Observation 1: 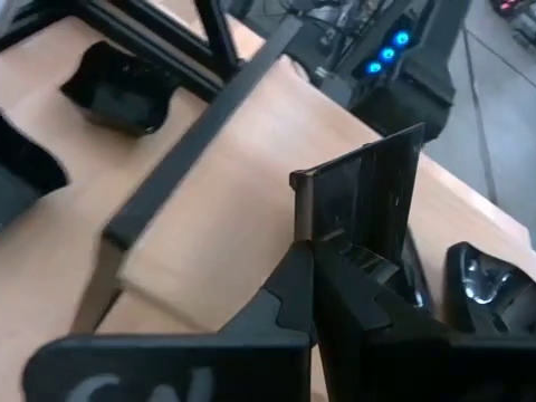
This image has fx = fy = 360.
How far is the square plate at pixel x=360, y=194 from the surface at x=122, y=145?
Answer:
about 268 millimeters
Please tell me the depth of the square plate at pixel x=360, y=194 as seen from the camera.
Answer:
about 125 millimeters
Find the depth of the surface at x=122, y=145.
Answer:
about 331 millimeters
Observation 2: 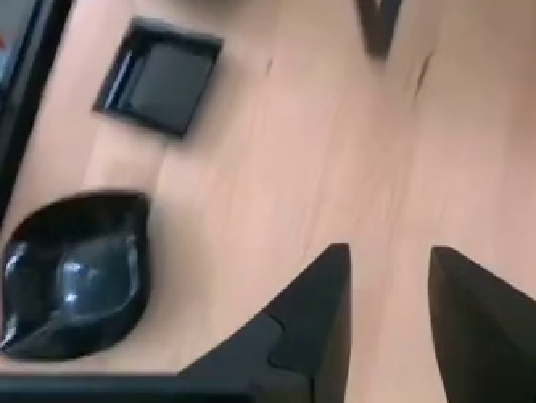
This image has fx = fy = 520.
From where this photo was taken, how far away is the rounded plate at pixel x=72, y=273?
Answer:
about 306 millimeters
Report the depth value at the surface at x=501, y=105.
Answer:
about 258 millimeters
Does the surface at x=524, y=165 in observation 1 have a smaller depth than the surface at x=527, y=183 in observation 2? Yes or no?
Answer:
no
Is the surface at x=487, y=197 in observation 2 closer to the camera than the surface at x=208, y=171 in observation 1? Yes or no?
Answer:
no
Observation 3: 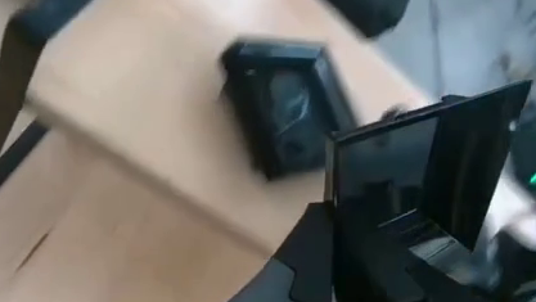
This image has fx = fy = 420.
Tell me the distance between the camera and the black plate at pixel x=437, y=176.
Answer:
about 113 millimeters
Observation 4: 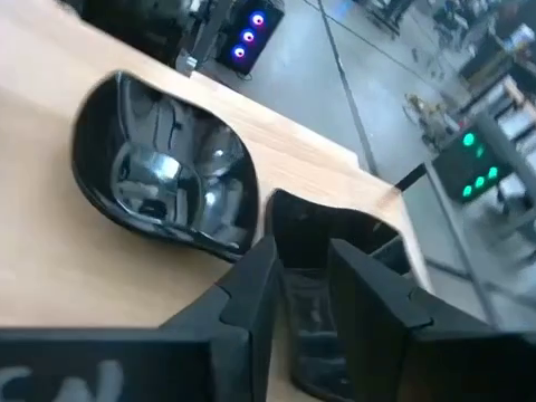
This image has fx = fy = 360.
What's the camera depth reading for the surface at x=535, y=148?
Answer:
about 2836 millimeters
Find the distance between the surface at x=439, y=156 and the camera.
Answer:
about 3125 millimeters
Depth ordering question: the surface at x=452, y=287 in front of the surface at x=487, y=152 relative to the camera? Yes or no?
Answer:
yes
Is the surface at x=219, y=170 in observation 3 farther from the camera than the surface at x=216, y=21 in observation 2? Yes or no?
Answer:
no
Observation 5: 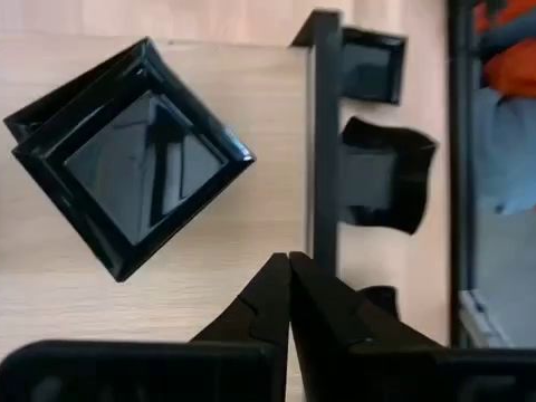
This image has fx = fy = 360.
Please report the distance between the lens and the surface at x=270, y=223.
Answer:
about 174 millimeters
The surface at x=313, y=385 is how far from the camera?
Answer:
about 69 millimeters
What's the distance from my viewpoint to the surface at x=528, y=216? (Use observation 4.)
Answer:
about 2685 millimeters
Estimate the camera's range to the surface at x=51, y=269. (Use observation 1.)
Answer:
about 255 millimeters
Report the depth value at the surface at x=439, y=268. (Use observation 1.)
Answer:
about 232 millimeters
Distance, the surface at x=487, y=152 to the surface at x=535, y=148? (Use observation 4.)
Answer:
about 442 millimeters
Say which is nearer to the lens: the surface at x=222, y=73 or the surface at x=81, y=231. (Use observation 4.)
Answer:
the surface at x=81, y=231
